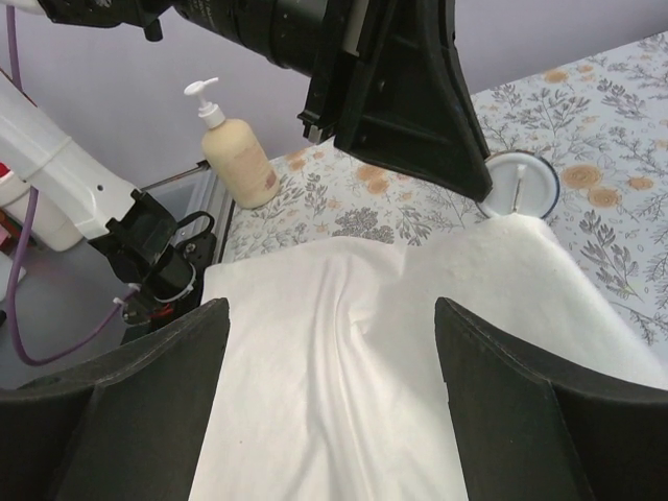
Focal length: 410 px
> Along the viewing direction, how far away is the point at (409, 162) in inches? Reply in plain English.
I'd estimate 8.8 inches.
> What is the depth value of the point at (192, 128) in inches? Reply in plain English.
29.0 inches or so.
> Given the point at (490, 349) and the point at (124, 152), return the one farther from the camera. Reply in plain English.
Farther: the point at (124, 152)
